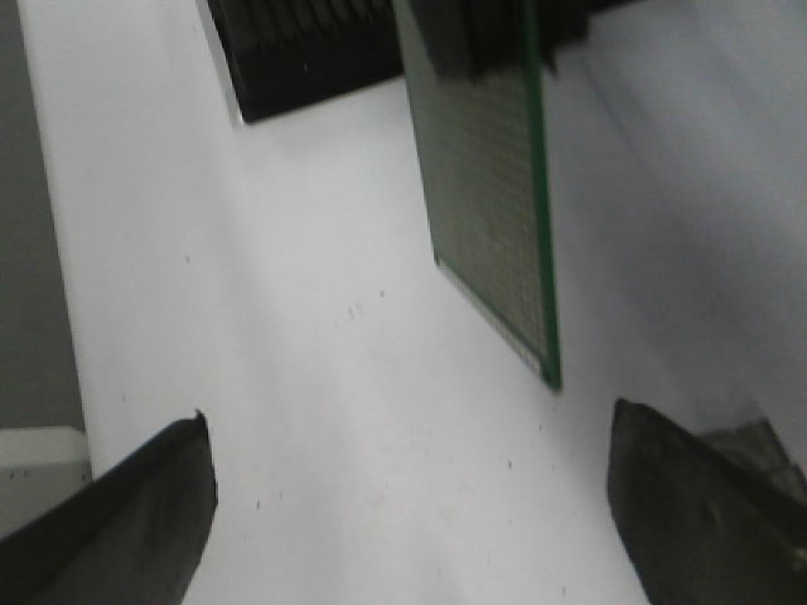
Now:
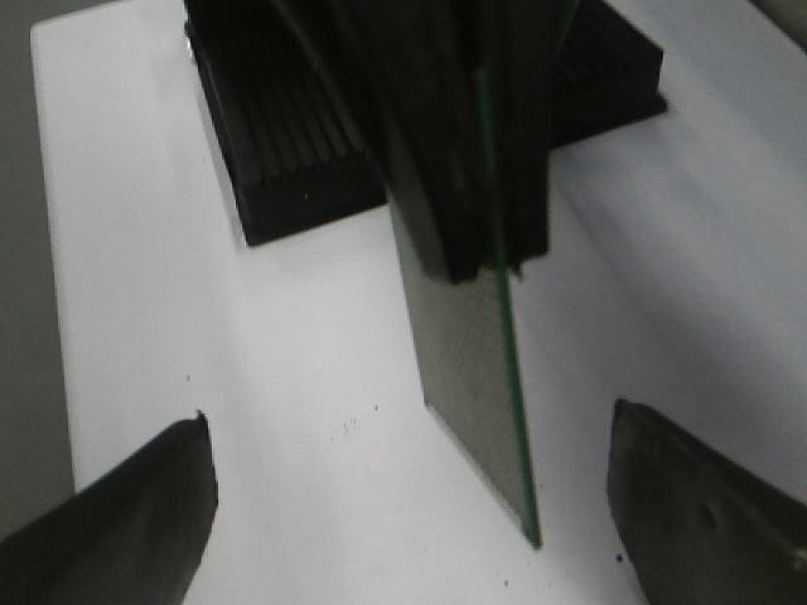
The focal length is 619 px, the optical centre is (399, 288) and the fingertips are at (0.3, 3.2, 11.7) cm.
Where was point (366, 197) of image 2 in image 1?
[372, 69]
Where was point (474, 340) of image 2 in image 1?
[496, 163]
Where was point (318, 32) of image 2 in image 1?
out of view
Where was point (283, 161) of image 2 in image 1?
[279, 25]
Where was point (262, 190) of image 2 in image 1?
[258, 59]
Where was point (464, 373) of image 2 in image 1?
[481, 209]
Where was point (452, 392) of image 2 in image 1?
[466, 238]
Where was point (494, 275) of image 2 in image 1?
[524, 69]
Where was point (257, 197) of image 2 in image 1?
[253, 66]
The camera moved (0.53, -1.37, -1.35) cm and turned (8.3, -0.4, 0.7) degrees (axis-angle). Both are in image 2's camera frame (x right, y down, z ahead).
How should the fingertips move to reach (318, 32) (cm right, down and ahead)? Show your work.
Same point in image 1: out of view, so can't triangulate
Estimated depth ≈ 9.8 cm
Right of the camera = (x − centre x) × depth ÷ focal length = (318 − 399) × 9.8 ÷ 619 = -1.3 cm
Down from the camera = (y − centre y) × depth ÷ focal length = (32 − 288) × 9.8 ÷ 619 = -4.1 cm
Offset = (right, down, depth) − fingertips = (-1.3, -4.1, 9.8) − (0.3, 3.2, 11.7) = (-1.6, -7.3, -1.9) cm
Is that point where the fingertips would close? no
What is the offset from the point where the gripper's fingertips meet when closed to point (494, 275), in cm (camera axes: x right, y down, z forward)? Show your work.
Same point in image 1: (524, 69)
Lens distortion: small
Without the rotation = (524, 69) rotated by (-8.3, 0.4, -0.7) degrees = (521, 164)
Shift in y = 164 − 275 = -111 px
Pixels from centre = 164 − 288 = -124 px
Depth = (focal length × move down − pixels from centre × move ahead) ÷ shift = (619 × (-1.37) − (-124) × (-1.35)) ÷ (-111) = (-848.03 − 167.4) ÷ (-111) = -1015.43 ÷ (-111) = 9.1 cm
Right of the camera = (x − centre x) × depth ÷ focal length = (494 − 399) × 9.1 ÷ 619 = 1.4 cm
Down from the camera = (y − centre y) × depth ÷ focal length = (275 − 288) × 9.1 ÷ 619 = -0.2 cm
Offset = (right, down, depth) − fingertips = (1.4, -0.2, 9.1) − (0.3, 3.2, 11.7) = (1.1, -3.4, -2.6) cm
Is that point where the fingertips would close? no
